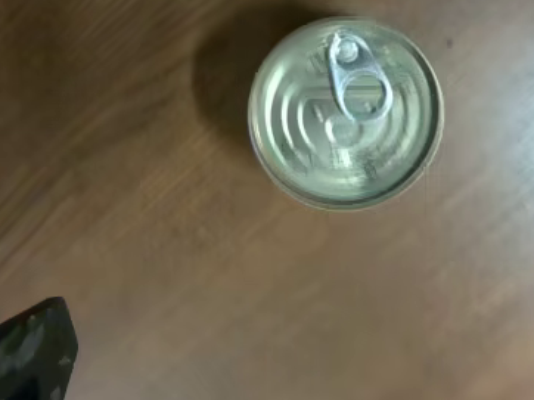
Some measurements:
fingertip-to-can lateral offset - Right by 0.8 cm
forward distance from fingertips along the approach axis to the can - 10.5 cm
